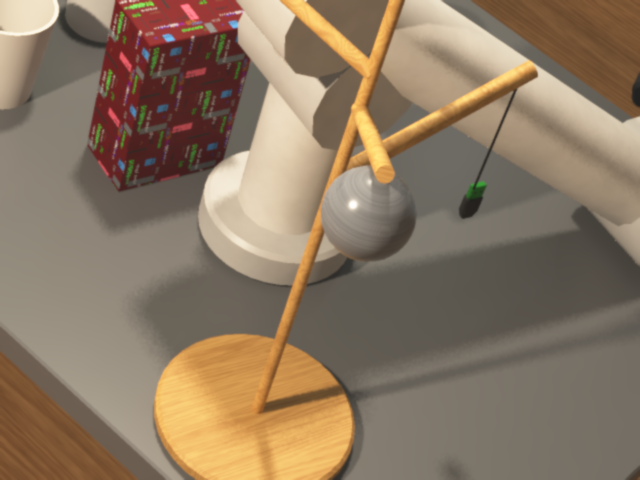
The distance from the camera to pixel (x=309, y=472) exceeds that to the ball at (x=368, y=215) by 0.29 meters.
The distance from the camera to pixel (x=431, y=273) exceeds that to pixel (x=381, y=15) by 0.24 meters.
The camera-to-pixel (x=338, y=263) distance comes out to 1.43 meters.
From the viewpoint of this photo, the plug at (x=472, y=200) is 1.23 meters away.
